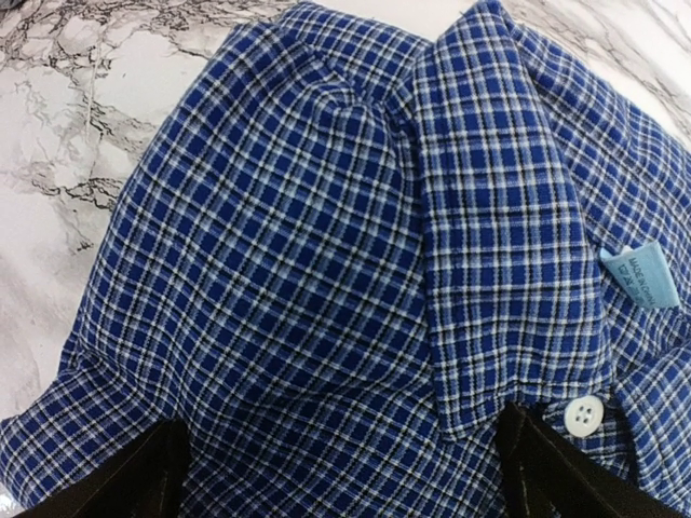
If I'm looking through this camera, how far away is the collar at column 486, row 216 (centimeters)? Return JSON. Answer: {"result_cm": 8.2}
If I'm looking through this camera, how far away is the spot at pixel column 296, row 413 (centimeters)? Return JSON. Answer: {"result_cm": 9.1}
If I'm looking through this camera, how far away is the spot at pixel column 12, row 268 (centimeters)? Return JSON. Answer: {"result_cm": 11.3}
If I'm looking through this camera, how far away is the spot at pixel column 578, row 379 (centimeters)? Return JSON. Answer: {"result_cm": 7.7}
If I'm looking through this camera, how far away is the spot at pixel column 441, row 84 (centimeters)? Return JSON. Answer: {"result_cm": 8.8}
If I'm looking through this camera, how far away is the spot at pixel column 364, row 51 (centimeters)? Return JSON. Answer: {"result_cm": 9.7}
